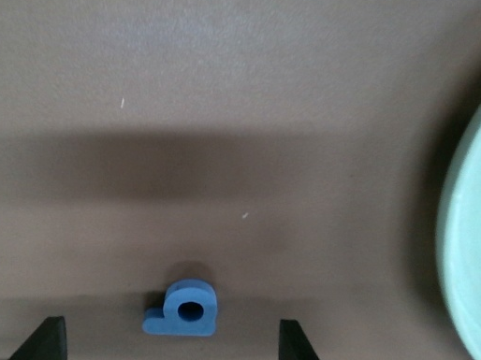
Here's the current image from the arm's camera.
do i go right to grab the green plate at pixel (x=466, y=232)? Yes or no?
yes
